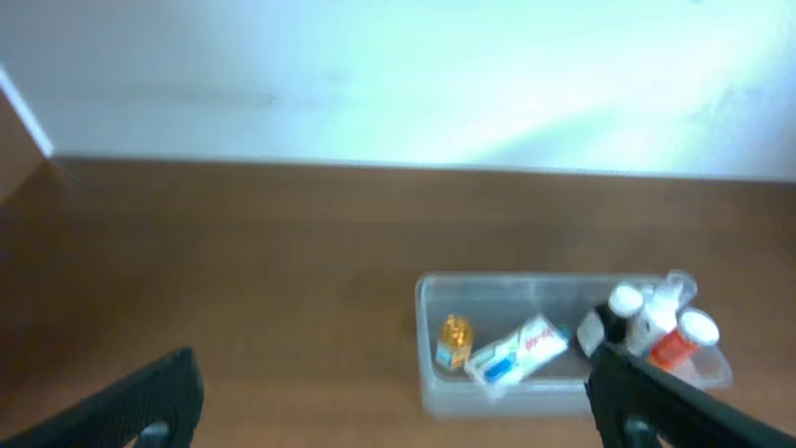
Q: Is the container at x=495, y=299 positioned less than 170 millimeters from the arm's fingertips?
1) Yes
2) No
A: 2
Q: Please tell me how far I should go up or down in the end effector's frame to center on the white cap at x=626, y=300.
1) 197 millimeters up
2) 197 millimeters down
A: 2
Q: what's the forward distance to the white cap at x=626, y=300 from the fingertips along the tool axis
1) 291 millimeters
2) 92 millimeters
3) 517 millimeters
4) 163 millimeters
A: 1
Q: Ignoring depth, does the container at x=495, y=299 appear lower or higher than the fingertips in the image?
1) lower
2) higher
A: 2
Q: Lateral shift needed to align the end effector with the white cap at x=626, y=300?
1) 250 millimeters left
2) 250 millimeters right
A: 2
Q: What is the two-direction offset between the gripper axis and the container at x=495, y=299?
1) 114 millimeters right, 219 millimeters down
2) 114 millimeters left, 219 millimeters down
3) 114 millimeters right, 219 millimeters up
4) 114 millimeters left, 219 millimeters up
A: 1
